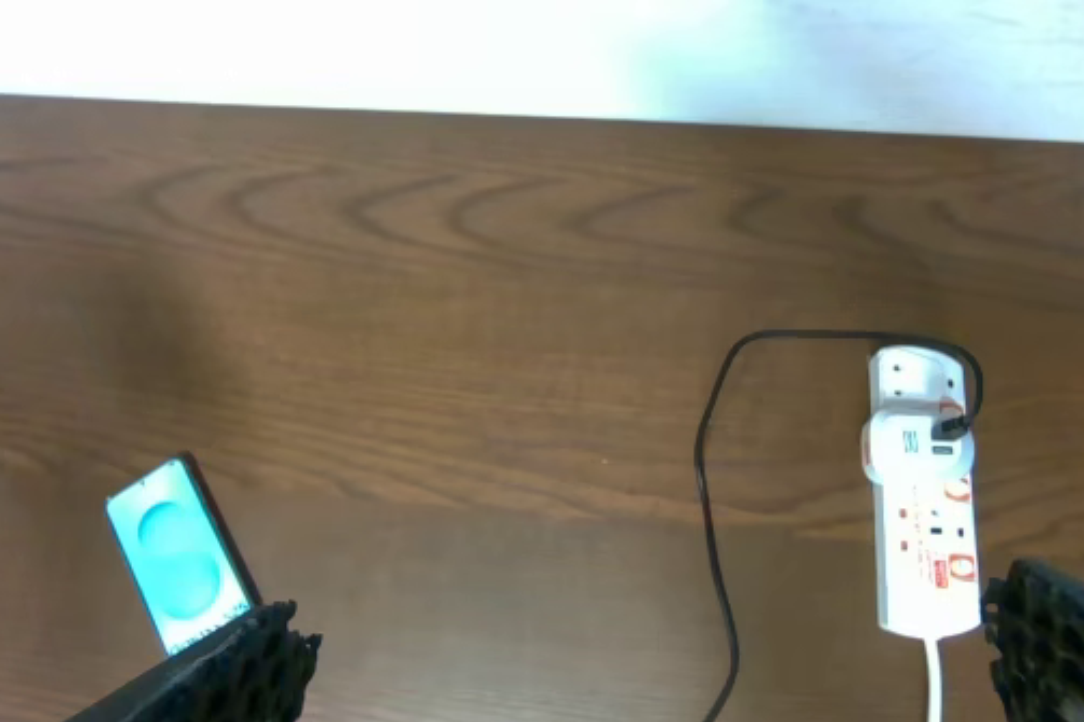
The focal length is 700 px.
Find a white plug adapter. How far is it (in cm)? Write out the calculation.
Position in the image: (919, 464)
Edges: (913, 348), (926, 639)
Apparent size = sqrt((926 - 913)^2 + (639 - 348)^2) = 291 px
Real size: about 20.4 cm
Distance = focal length * real size / apparent size = 700 * 20.4 / 291 = 49.1 cm
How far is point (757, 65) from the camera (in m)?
0.55
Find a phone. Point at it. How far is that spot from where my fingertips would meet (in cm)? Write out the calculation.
Where the fingertips would meet: pixel (616, 641), depth: about 9.5 cm
Phone: pixel (197, 585), depth: about 51.3 cm
Ahead = object depth - fingertip depth = 51.3 - 9.5 = 41.8 cm
Right of the fingertips: about -31.1 cm
Down from the fingertips: about 11.4 cm
Distance = sqrt(ahead^2 + right^2 + down^2) = sqrt(41.8^2 + (-31.1)^2 + 11.4^2) = 53.3 cm
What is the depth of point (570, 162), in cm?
61.4
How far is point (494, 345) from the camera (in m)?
0.57
